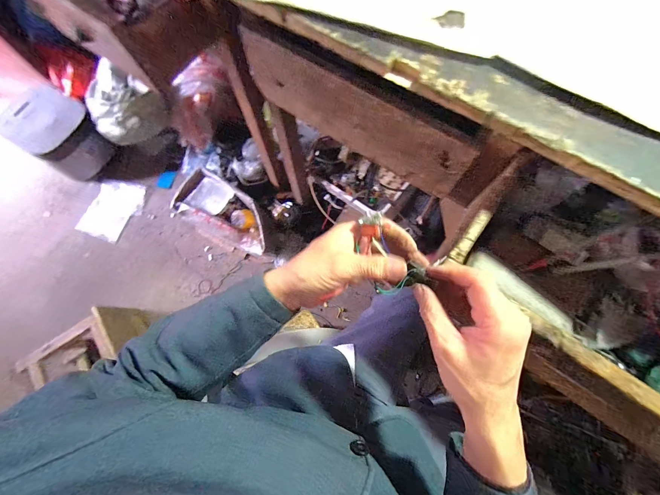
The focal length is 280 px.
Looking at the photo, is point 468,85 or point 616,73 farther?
point 616,73

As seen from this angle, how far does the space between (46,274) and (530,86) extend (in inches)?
62.07

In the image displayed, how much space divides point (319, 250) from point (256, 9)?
0.310 meters

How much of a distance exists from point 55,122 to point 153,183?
406mm

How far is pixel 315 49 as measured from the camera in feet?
1.237

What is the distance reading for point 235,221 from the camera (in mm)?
957

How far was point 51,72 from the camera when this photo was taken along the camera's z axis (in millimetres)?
1122

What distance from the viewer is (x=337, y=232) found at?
292 mm

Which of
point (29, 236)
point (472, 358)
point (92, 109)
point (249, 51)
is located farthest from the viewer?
point (29, 236)

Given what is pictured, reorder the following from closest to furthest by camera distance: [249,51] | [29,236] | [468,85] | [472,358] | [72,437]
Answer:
[72,437]
[472,358]
[468,85]
[249,51]
[29,236]

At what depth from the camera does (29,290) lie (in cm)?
113.4

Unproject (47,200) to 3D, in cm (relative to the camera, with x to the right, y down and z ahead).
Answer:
(-111.8, -18.4, 110.8)

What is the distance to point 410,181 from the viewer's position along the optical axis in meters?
0.471

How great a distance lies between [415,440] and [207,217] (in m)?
0.842

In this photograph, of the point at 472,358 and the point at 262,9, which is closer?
the point at 472,358

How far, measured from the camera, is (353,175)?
82.3 cm

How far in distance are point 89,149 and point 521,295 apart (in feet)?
4.702

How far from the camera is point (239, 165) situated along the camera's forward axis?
3.436ft

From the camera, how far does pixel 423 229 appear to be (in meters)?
0.750

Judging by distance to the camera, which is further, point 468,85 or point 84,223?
point 84,223

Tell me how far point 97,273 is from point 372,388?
3.935ft

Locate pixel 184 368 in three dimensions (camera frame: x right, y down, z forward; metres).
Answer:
(-0.159, 0.132, 0.306)

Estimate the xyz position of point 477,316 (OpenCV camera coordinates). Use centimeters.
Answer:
(12.2, 5.7, 23.2)
